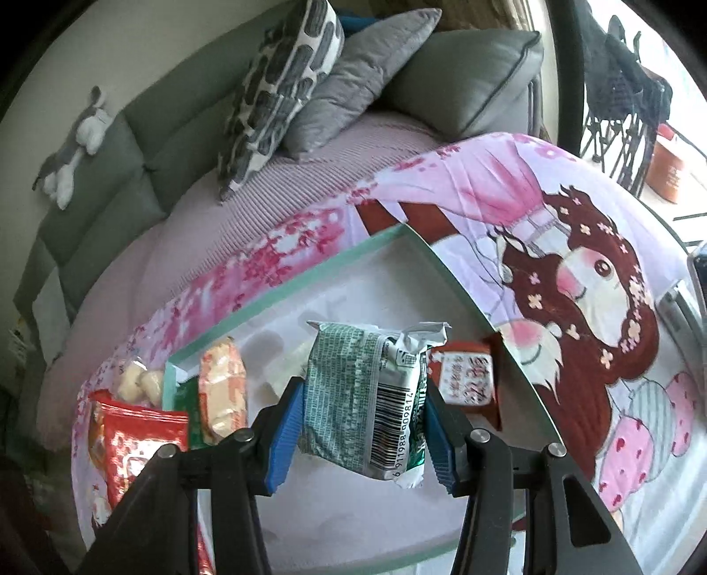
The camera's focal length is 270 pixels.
Input: How far is the spot at pixel <460, 377> from where the picture was taken?
Output: Estimated at 15.1 centimetres.
Input: Which of these is closer to the viewer: the spot at pixel <377, 435> or the spot at pixel <338, 529>?
Output: The spot at pixel <377, 435> is closest.
Input: what is distance between the spot at pixel <148, 277> and the spot at pixel <338, 529>
Output: About 58.5 centimetres.
